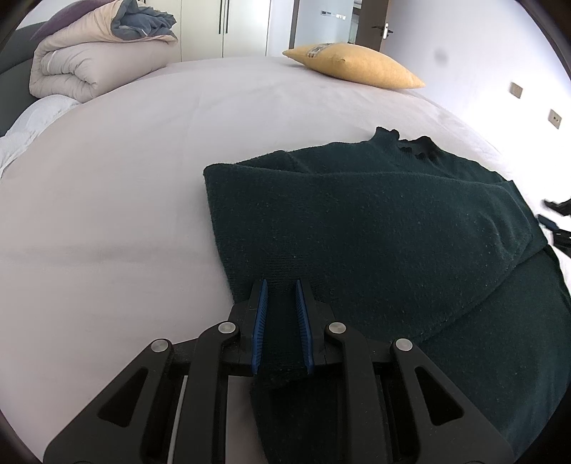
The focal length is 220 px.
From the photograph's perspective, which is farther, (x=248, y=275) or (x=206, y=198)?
(x=206, y=198)

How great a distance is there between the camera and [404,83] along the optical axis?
66.2cm

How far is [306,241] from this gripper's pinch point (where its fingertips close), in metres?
0.03

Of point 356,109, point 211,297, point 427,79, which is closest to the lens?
point 211,297

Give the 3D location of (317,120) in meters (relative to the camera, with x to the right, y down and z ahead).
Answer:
(0.062, -0.188, 0.331)

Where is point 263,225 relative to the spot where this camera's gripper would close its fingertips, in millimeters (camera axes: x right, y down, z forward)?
(-10, -40, 9)

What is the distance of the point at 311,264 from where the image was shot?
0.413 ft

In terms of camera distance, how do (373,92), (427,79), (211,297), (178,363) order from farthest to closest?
(427,79) → (373,92) → (211,297) → (178,363)

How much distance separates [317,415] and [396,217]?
137 millimetres

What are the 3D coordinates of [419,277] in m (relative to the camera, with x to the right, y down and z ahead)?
(0.091, 0.028, 0.122)

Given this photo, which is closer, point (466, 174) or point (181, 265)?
point (181, 265)

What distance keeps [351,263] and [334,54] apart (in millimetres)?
812

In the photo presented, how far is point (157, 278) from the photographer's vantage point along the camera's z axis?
0.471ft

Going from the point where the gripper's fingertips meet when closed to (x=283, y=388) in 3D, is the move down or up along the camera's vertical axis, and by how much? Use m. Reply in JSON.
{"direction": "down", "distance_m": 0.040}

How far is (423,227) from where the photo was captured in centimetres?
14.5

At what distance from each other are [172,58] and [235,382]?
1.43m

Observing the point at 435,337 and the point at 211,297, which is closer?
the point at 435,337

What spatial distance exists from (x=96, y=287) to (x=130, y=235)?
0.180 ft

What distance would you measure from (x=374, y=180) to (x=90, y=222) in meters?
0.27

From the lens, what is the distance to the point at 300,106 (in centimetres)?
37.3

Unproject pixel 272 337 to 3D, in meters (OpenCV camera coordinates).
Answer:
(-0.004, 0.051, 0.101)

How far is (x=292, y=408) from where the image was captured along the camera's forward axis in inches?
3.26

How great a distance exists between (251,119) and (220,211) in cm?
23.6

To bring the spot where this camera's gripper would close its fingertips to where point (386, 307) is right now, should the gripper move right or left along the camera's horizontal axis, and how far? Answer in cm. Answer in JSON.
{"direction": "right", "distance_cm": 6.1}

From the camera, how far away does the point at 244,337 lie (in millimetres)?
73

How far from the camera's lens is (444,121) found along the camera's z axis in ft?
1.71

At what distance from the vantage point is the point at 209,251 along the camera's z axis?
6.48 inches
